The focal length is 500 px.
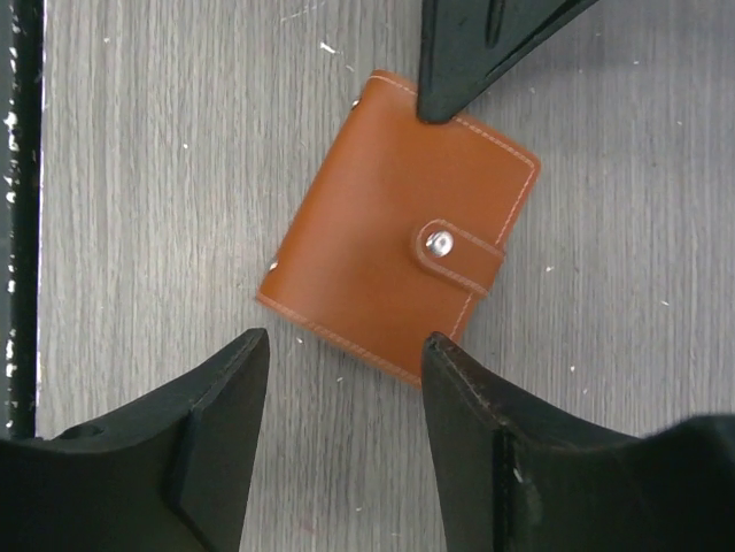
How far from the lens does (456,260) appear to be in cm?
18.6

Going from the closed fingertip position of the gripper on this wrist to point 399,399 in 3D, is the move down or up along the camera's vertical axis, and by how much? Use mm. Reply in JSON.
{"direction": "down", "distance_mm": 33}

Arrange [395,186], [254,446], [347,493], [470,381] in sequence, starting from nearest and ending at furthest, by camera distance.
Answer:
[470,381] < [254,446] < [395,186] < [347,493]

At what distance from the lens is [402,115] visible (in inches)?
7.51

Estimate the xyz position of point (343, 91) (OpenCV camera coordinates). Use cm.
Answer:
(-1.0, -7.7, 20.8)

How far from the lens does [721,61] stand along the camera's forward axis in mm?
226

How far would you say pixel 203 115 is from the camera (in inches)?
7.97

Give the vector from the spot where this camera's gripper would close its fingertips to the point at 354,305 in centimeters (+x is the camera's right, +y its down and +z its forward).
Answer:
(0.3, -0.9, 3.3)

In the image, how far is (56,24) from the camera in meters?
0.196

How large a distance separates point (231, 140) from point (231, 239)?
0.041 m

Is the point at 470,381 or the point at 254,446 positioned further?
the point at 254,446

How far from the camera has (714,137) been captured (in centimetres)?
22.5

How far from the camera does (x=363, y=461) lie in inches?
8.27

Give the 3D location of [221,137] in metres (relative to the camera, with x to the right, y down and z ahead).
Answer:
(-0.060, -0.057, 0.203)

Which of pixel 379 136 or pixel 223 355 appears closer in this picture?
pixel 223 355

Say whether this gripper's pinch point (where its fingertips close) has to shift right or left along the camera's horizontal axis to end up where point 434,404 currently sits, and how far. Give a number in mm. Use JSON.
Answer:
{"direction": "right", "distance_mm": 25}

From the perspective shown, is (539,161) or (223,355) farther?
(539,161)

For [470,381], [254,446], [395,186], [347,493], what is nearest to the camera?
[470,381]

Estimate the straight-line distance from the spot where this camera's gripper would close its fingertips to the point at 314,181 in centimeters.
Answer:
6.9

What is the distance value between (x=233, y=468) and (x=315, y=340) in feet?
0.341

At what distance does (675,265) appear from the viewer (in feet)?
0.735

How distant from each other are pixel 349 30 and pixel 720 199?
0.180 metres

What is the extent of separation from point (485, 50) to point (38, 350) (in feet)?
0.676

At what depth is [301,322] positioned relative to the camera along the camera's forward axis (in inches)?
7.04

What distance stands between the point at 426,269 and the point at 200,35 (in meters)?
0.134

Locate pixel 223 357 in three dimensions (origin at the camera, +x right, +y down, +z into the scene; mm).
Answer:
(-34, 19, 117)

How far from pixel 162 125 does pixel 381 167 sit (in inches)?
3.64
